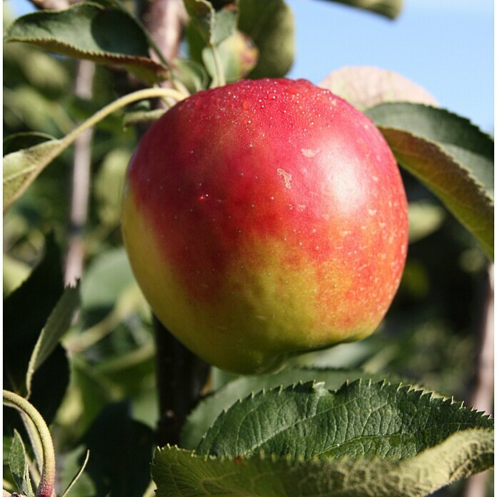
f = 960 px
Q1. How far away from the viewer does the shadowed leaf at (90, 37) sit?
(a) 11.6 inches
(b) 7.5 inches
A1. a

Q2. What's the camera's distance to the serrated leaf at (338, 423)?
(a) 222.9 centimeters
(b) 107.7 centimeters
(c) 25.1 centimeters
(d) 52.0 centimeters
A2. c

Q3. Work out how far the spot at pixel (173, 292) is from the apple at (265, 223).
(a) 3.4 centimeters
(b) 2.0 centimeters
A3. a

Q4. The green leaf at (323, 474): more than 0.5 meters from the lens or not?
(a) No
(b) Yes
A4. a

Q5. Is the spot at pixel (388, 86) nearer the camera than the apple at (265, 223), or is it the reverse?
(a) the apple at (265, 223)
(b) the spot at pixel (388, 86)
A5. a

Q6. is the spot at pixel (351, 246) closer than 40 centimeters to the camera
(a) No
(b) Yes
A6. b

